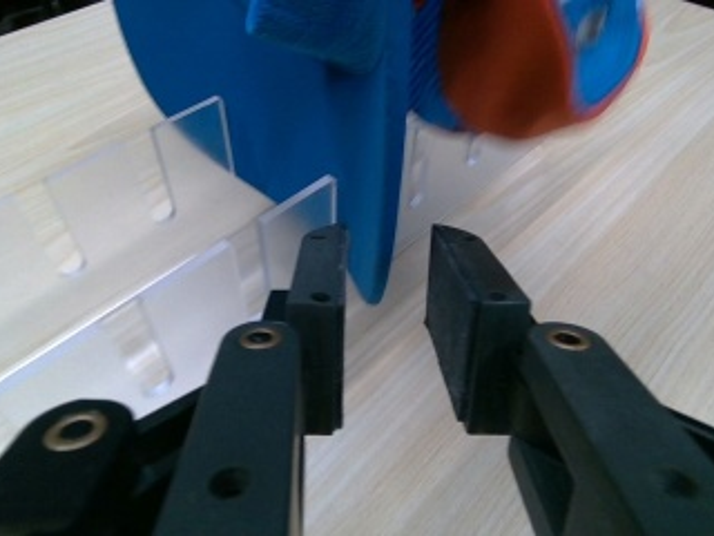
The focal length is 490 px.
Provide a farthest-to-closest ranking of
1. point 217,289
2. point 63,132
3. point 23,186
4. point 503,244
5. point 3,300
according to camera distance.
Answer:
1. point 63,132
2. point 23,186
3. point 503,244
4. point 3,300
5. point 217,289

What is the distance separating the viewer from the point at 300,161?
172 mm

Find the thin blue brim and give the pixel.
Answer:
(275,90)

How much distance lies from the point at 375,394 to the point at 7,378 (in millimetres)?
114

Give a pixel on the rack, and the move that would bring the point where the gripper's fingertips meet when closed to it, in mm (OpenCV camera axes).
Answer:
[18,244], offset (-127, -10, 55)

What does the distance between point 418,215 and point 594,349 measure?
0.471 feet

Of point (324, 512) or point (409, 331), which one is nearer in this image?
point (324, 512)

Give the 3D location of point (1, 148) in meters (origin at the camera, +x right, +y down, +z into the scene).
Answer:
(-0.199, -0.067, 0.269)

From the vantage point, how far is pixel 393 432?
6.75 inches

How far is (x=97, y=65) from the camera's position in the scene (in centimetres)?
32.2

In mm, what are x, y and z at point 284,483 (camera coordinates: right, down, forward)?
(-8, 23, 51)

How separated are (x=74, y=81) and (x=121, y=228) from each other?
0.597 feet

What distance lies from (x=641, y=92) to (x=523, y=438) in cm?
29.7

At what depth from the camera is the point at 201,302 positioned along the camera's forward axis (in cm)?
14.2

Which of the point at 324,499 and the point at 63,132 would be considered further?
the point at 63,132

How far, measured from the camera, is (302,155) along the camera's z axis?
6.69 inches

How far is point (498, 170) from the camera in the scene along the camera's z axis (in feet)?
0.816

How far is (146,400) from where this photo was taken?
0.488ft

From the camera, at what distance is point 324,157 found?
6.29 inches
